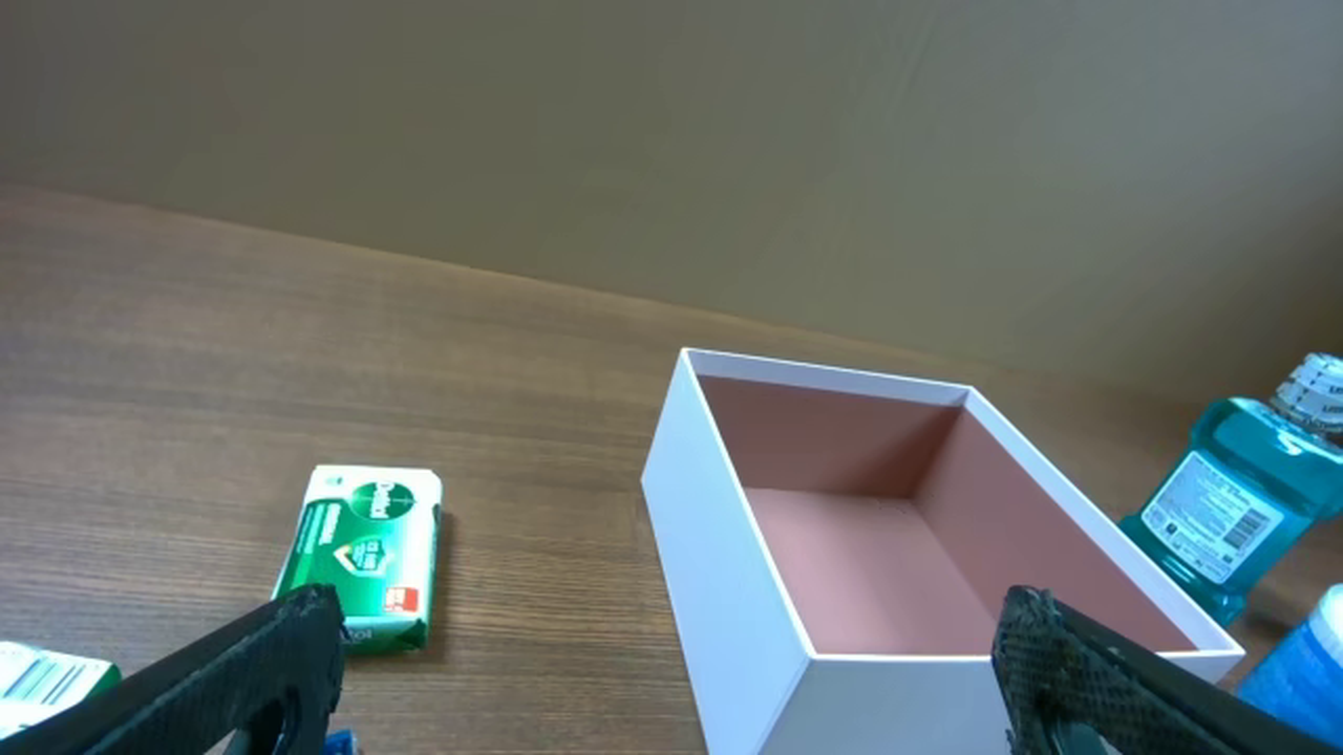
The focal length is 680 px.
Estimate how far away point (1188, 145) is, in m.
0.62
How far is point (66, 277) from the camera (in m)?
0.43
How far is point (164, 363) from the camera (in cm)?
38.3
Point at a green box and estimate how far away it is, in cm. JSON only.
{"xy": [366, 542], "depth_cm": 27.8}
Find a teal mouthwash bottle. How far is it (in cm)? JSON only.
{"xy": [1251, 485], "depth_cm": 38.1}
